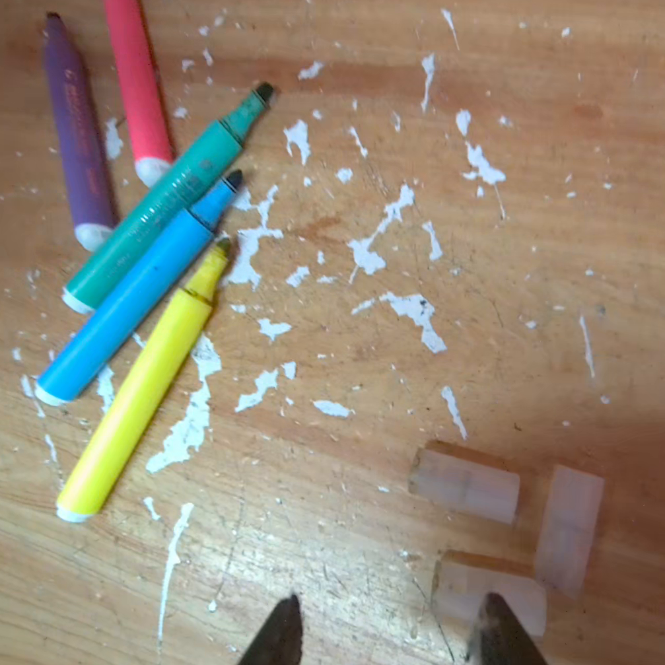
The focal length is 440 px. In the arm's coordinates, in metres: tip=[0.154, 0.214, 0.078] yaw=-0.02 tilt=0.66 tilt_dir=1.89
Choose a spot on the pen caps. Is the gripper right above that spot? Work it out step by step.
Pen caps: pixel (463, 485)
Where the gripper would land: (432, 544)
Offset right in the image ~ 0.013 m
Offset up in the image ~ 0.020 m
Image right, in the arm's axes = (cos(yaw), sin(yaw)) = (cos(-0.02), sin(-0.02)) = (1.000, -0.020)
Image up, in the arm's axes = (-sin(yaw), cos(yaw)) = (0.020, 1.000)
Move = offset right * image right + offset up * image up = 0.013 * (1.000, -0.020) + 0.020 * (0.020, 1.000) = (0.013, 0.020) m
Target = tip + move = (0.154, 0.214) + (0.013, 0.020) = (0.167, 0.234) m
Distance to move = sqrt(0.013**2 + 0.020**2) = 0.024 m
Lined up (within 0.02 m)? 0.024 >= 0.02, so no
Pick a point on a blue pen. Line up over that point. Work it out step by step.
Blue pen: pixel (135, 290)
Where the gripper would land: (432, 544)
Offset right in the image ~ -0.121 m
Offset up in the image ~ 0.093 m
Image right, in the arm's axes = (cos(yaw), sin(yaw)) = (cos(-0.02), sin(-0.02)) = (1.000, -0.020)
Image up, in the arm's axes = (-sin(yaw), cos(yaw)) = (0.020, 1.000)
Move = offset right * image right + offset up * image up = -0.121 * (1.000, -0.020) + 0.093 * (0.020, 1.000) = (-0.119, 0.095) m
Target = tip + move = (0.154, 0.214) + (-0.119, 0.095) = (0.035, 0.309) m
Distance to move = sqrt((-0.119)**2 + 0.095**2) = 0.152 m
Lined up before moving (within 0.02 m)? 0.152 >= 0.02, so no
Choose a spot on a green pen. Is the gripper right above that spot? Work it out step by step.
Green pen: pixel (170, 195)
Where the gripper would land: (432, 544)
Offset right in the image ~ -0.107 m
Offset up in the image ~ 0.130 m
Image right, in the arm's axes = (cos(yaw), sin(yaw)) = (cos(-0.02), sin(-0.02)) = (1.000, -0.020)
Image up, in the arm's axes = (-sin(yaw), cos(yaw)) = (0.020, 1.000)
Move = offset right * image right + offset up * image up = -0.107 * (1.000, -0.020) + 0.130 * (0.020, 1.000) = (-0.104, 0.132) m
Target = tip + move = (0.154, 0.214) + (-0.104, 0.132) = (0.050, 0.346) m
Distance to move = sqrt((-0.104)**2 + 0.132**2) = 0.168 m
Lined up (within 0.02 m)? 0.168 >= 0.02, so no
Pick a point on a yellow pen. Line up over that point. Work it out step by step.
Yellow pen: pixel (142, 386)
Where the gripper would land: (432, 544)
Offset right in the image ~ -0.114 m
Offset up in the image ~ 0.055 m
Image right, in the arm's axes = (cos(yaw), sin(yaw)) = (cos(-0.02), sin(-0.02)) = (1.000, -0.020)
Image up, in the arm's axes = (-sin(yaw), cos(yaw)) = (0.020, 1.000)
Move = offset right * image right + offset up * image up = -0.114 * (1.000, -0.020) + 0.055 * (0.020, 1.000) = (-0.113, 0.057) m
Target = tip + move = (0.154, 0.214) + (-0.113, 0.057) = (0.041, 0.271) m
Distance to move = sqrt((-0.113)**2 + 0.057**2) = 0.127 m
Lined up before moving (within 0.02 m)? 0.127 >= 0.02, so no
